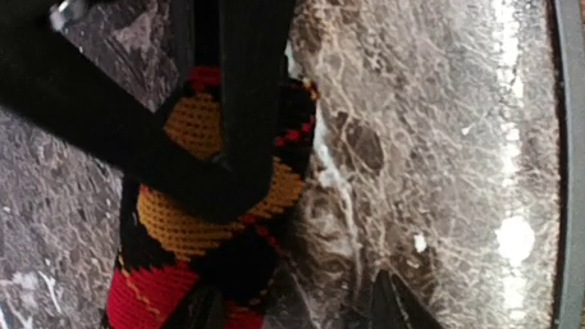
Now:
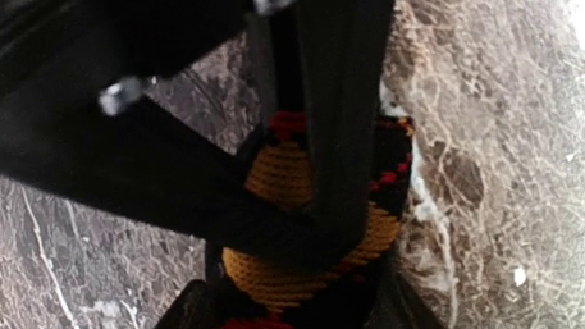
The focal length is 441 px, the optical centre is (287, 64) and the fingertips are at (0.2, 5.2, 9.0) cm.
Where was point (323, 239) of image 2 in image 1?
[232, 186]
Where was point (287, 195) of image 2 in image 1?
[199, 143]
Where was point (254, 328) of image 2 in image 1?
[162, 277]
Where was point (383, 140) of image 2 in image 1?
[288, 99]
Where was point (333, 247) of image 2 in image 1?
[240, 197]
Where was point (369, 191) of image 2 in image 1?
[274, 146]
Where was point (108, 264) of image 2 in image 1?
[27, 234]
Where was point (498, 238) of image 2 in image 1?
[398, 205]
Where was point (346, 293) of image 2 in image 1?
[250, 246]
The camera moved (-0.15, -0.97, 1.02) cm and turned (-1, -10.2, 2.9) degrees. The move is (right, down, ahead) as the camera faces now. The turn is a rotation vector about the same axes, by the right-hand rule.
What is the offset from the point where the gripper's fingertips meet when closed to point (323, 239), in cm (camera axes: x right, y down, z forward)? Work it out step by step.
In image 1: (232, 186)
Lens distortion: too large to triangulate
Estimated depth ≈ 8.1 cm
Right of the camera ≈ 0.7 cm
Down from the camera ≈ 3.4 cm
From the fingertips = (right, down, depth) − fingertips = (0.7, 3.4, 8.1) − (0.2, 5.2, 9.0) = (0.5, -1.8, -0.9) cm
Would closing now pinch that exact spot? no
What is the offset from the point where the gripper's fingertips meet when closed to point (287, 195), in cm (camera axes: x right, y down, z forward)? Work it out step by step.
In image 1: (199, 143)
Lens distortion: small
Without the rotation = (199, 143) rotated by (1, 10.2, -2.9) degrees = (283, 136)
Shift in y = 136 − 195 = -59 px
Pixels from centre = 136 − 64 = 72 px
Depth = (focal length × move down − pixels from centre × move ahead) ÷ shift = (441 × (-0.97) − 72 × 1.02) ÷ (-59) = (-427.77 − 73.44) ÷ (-59) = -501.21 ÷ (-59) = 8.5 cm
Right of the camera = (x − centre x) × depth ÷ focal length = (287 − 287) × 8.5 ÷ 441 = 0.0 cm
Down from the camera = (y − centre y) × depth ÷ focal length = (195 − 64) × 8.5 ÷ 441 = 2.5 cm
From the fingertips = (right, down, depth) − fingertips = (0.0, 2.5, 8.5) − (0.2, 5.2, 9.0) = (-0.2, -2.7, -0.5) cm
Would closing now pinch that exact spot? no
